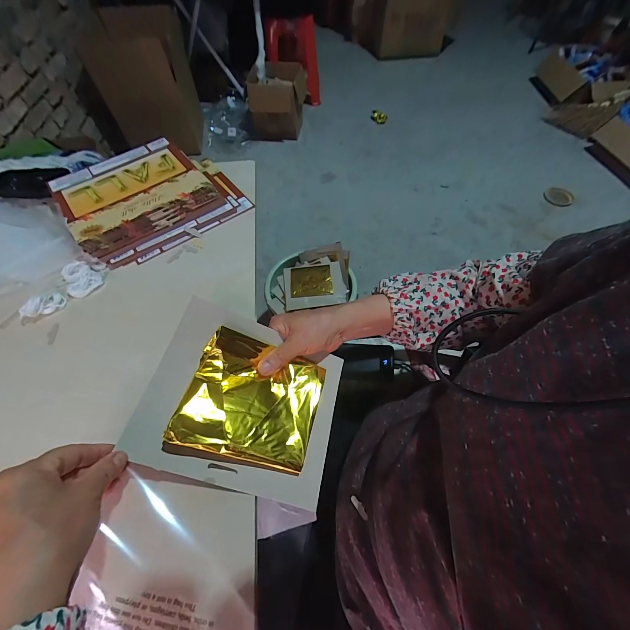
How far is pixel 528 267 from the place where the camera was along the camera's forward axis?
31.3 centimetres

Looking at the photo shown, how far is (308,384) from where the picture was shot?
1.090 ft

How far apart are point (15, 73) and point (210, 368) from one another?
5.282ft

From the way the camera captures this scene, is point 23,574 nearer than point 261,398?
Yes

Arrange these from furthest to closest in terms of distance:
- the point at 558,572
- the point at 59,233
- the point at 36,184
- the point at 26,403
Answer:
1. the point at 36,184
2. the point at 59,233
3. the point at 26,403
4. the point at 558,572

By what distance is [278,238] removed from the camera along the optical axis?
1.47 meters

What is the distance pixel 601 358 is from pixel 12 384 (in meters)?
0.54

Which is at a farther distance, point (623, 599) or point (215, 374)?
point (215, 374)

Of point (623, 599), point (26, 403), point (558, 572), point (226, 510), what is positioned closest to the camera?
point (623, 599)

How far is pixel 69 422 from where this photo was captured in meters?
0.31

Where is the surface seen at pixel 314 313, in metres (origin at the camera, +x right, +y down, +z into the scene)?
(-0.001, -0.002, 0.340)

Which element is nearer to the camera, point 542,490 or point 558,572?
point 558,572

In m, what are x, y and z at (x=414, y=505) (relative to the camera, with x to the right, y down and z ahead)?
(0.094, 0.181, 0.278)

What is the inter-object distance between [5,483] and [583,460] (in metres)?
0.36

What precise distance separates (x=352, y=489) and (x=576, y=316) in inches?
12.06

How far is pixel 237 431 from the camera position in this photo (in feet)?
0.93

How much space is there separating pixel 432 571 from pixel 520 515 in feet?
0.36

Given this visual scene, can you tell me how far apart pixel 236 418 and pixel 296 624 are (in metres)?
0.29

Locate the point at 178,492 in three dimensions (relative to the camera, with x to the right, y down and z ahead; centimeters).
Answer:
(-12.7, 16.6, 27.3)

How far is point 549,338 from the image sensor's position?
0.738 ft

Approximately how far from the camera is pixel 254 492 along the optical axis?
27.7 cm

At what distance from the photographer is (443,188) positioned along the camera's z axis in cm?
185.6

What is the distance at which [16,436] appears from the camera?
29.7 cm
